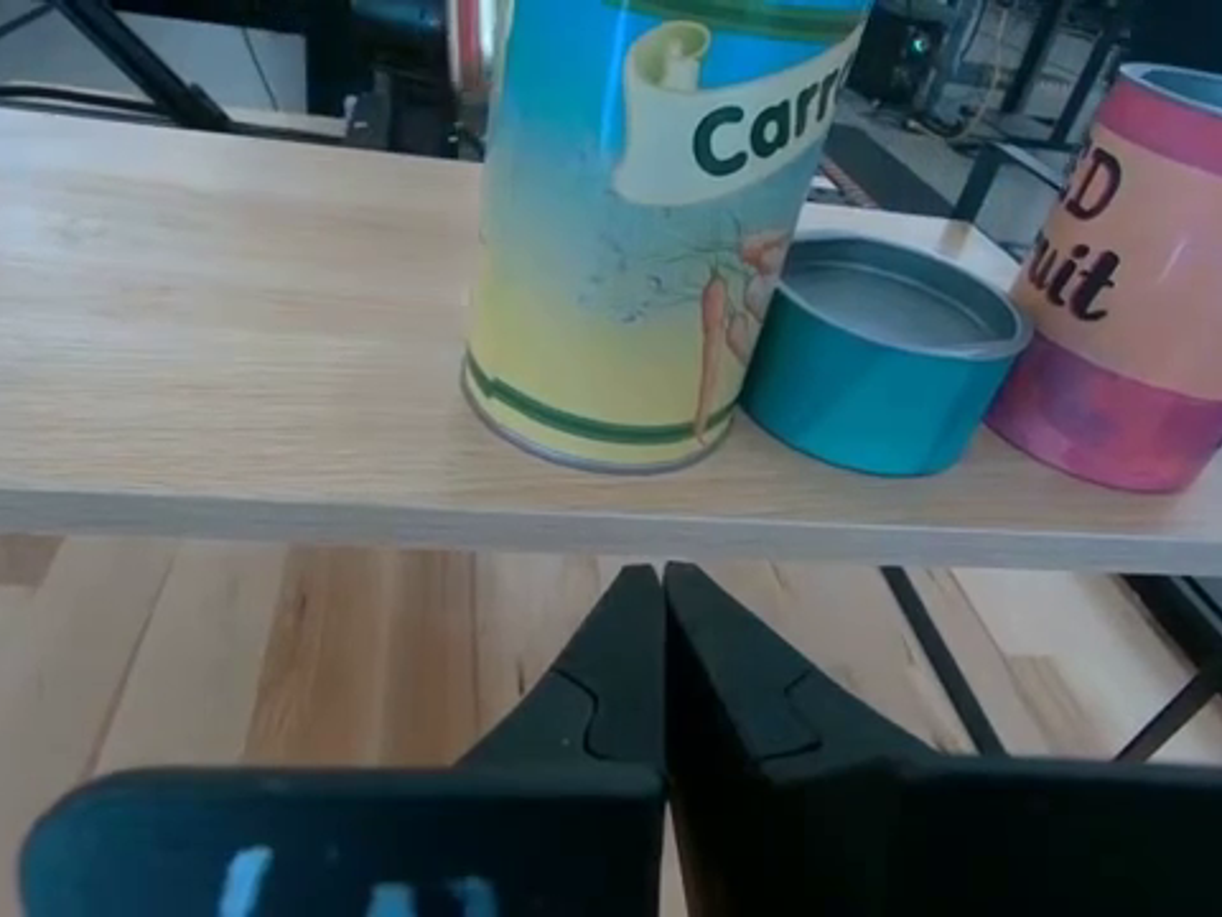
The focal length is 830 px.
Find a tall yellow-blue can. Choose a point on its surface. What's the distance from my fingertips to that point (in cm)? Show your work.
Where the fingertips would meet: pixel (651, 605), depth ≈ 10.9 cm
Tall yellow-blue can: pixel (637, 233), depth ≈ 15.5 cm
Forward = object depth - fingertip depth = 15.5 - 10.9 = 4.6 cm
Right of the fingertips ≈ 0.2 cm
Down from the fingertips ≈ -6.2 cm
Distance = √(forward² + right² + down²) = √(4.6² + 0.2² + (-6.2)²) = 7.7 cm
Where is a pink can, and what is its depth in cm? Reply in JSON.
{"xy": [1185, 266], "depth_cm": 18.0}
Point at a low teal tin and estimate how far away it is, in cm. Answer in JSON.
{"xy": [879, 345], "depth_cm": 17.7}
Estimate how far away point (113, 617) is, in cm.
30.7
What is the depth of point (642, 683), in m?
0.071
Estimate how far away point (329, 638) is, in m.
0.315
